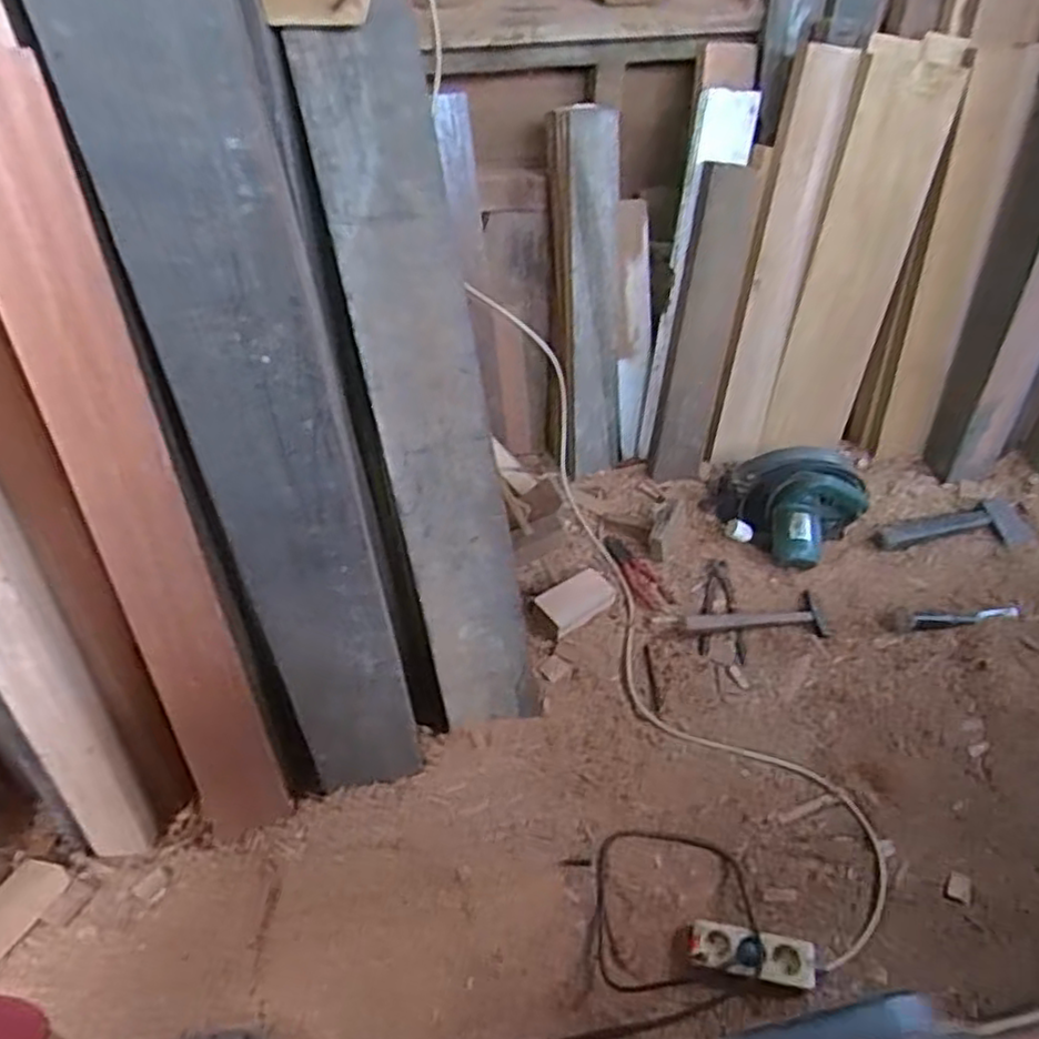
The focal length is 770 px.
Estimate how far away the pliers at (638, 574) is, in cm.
146.1
